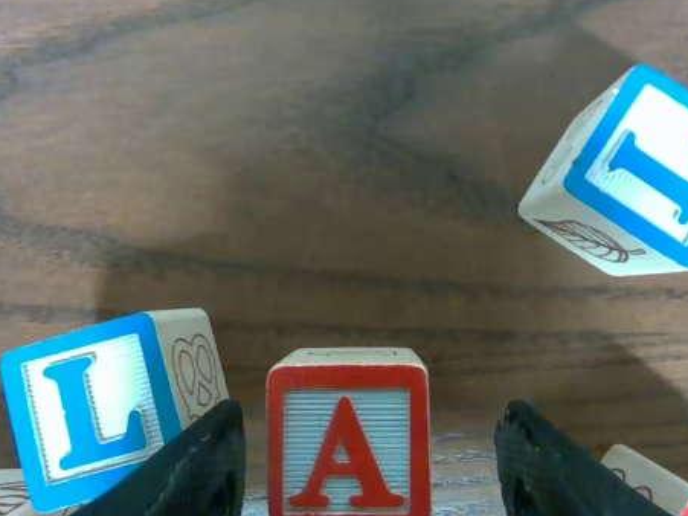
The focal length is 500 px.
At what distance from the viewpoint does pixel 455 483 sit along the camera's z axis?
0.12m

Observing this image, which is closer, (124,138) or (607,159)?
(607,159)

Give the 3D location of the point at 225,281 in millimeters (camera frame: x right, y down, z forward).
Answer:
(-29, 6, 123)

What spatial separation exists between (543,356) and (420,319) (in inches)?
1.22

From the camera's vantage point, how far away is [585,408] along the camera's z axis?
11.6cm

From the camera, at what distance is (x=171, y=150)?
12.6 cm

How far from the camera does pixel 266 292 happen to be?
0.400ft

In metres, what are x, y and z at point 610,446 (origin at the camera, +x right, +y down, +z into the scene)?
(0.064, 0.045, 0.114)

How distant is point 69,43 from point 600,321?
0.496 feet

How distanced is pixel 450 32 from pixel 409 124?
26mm

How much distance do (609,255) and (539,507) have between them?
60mm

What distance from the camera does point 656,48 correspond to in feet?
0.40

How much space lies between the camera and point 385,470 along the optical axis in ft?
0.29

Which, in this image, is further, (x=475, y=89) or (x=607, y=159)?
(x=475, y=89)

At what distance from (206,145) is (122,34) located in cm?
3.8

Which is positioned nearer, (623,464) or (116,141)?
(623,464)

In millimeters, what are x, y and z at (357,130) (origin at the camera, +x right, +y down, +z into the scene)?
(4, -32, 124)

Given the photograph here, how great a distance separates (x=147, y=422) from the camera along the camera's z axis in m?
0.09

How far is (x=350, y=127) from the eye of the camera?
124mm

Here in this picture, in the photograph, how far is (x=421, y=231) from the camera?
0.12m

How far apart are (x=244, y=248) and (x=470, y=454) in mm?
73
